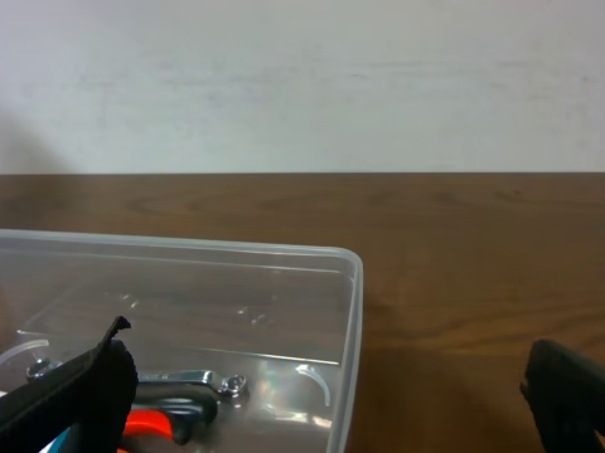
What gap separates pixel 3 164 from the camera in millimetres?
707

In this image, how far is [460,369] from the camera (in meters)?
0.294

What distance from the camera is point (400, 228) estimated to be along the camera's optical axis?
1.544 feet

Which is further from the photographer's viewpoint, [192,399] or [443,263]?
[443,263]

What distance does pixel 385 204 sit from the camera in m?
0.523

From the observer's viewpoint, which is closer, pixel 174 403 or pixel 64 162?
pixel 174 403

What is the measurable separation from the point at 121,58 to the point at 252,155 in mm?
223

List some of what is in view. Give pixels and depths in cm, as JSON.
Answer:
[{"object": "white wall", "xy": [330, 76], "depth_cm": 55.1}]

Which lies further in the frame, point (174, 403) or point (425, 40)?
point (425, 40)

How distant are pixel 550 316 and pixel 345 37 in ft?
1.325

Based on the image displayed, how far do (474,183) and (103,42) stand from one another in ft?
1.801

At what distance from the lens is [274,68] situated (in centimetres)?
55.7

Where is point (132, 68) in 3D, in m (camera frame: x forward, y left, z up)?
(0.588, 0.238, 0.223)

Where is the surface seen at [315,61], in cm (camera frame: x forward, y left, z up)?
(54.3, -1.9, 22.1)

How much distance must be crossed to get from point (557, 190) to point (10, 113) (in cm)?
81.2

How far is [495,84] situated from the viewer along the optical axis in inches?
20.57

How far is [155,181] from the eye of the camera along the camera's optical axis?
64.1 cm

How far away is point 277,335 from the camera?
1.038 feet
